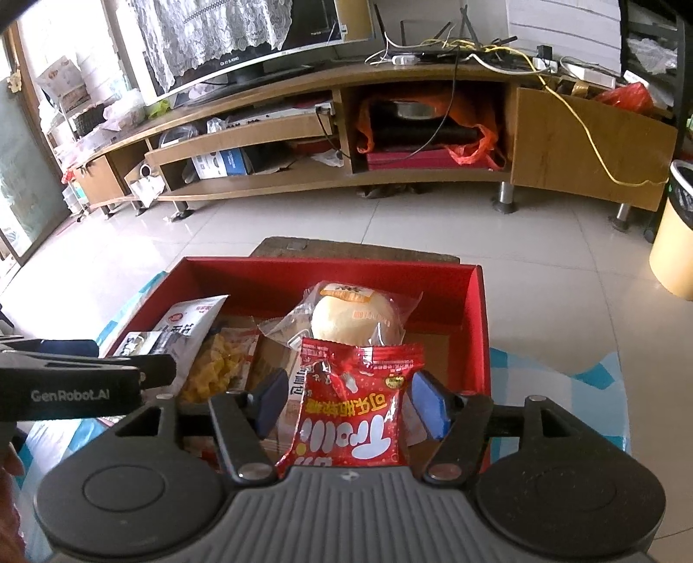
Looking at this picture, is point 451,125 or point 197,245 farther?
point 197,245

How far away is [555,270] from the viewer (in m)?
0.619

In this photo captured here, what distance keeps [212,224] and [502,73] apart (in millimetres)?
946

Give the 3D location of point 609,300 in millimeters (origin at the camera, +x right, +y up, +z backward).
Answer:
(564, 3, -535)

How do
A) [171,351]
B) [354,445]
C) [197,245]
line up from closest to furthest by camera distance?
[354,445] < [171,351] < [197,245]

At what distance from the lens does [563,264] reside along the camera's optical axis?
24.58 inches

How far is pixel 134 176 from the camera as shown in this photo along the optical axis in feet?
3.397

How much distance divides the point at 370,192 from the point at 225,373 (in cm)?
76.3

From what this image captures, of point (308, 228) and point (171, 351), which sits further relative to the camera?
point (308, 228)

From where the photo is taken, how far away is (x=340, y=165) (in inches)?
32.87

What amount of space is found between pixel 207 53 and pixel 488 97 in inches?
33.85

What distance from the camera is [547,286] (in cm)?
59.3

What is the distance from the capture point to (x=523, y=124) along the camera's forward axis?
52.7 centimetres

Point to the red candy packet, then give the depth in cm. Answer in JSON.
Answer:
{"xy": [355, 407], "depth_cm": 17.0}

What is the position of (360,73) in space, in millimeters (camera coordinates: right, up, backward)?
(24, 500, -582)

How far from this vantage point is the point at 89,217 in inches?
60.48

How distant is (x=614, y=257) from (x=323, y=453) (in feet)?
2.733

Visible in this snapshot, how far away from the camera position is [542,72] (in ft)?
1.521
